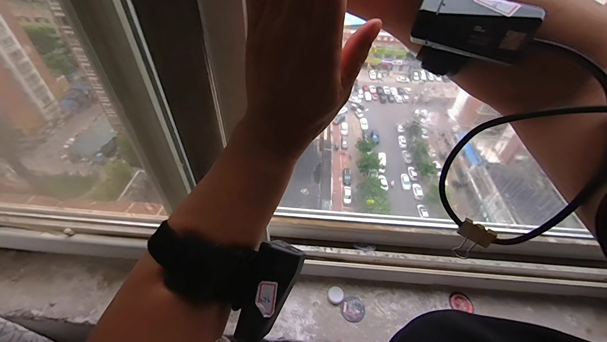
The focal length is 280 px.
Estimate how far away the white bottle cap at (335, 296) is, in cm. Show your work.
Edge pixels: (335, 285), (335, 305)
Real size ≈ 3.7 cm
Size in pixels = 305 − 285 = 20 px
Distance from the camera = focal length × real size ÷ size in pixels = 280 × 3.7 ÷ 20 = 51.8 cm
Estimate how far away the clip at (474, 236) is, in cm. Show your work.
Edge pixels: (480, 224), (463, 259)
Real size ≈ 3.3 cm
Size in pixels = √((480 − 463)² + (259 − 224)²) = 39 px
Distance from the camera = focal length × real size ÷ size in pixels = 280 × 3.3 ÷ 39 = 23.7 cm
